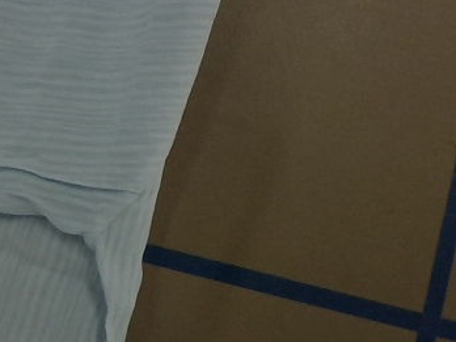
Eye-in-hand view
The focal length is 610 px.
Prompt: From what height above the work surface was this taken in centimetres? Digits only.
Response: 31.1

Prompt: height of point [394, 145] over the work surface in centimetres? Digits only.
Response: 0.0

